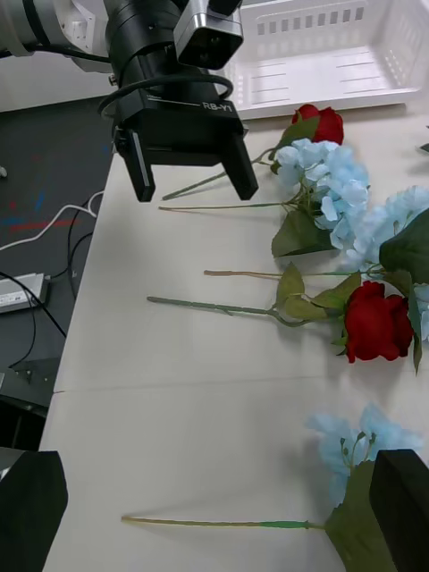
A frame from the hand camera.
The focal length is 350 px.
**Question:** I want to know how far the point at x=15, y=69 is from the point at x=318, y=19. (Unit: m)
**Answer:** 2.298 metres

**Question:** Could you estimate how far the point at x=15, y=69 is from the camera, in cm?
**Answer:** 225.5 centimetres

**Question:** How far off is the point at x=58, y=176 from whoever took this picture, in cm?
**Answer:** 198.5 centimetres

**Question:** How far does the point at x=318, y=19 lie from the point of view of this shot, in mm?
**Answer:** 727 millimetres

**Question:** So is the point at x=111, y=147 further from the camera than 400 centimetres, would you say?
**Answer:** No

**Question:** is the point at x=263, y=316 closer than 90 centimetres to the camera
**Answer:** Yes

